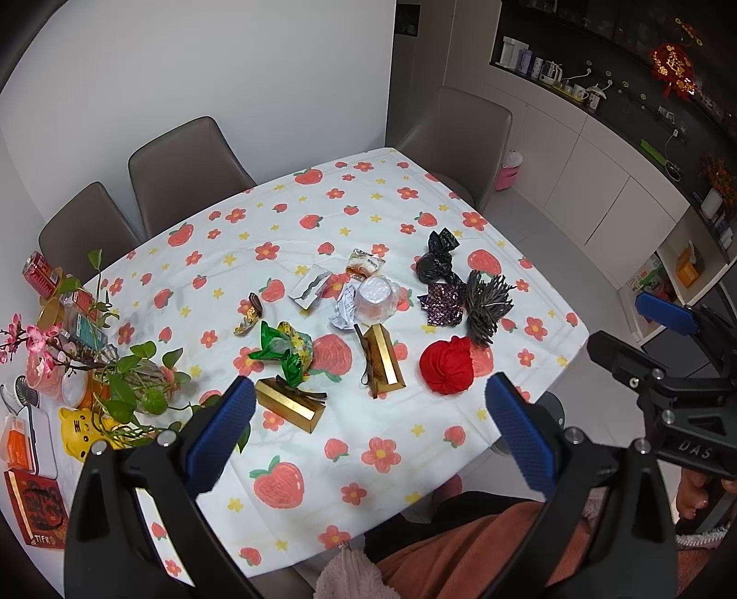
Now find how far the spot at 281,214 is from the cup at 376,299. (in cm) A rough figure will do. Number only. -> 35
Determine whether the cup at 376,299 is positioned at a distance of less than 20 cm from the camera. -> No
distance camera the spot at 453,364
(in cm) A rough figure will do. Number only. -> 37
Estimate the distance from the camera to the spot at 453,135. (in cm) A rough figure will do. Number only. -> 107
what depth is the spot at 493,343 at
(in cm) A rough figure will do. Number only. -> 47
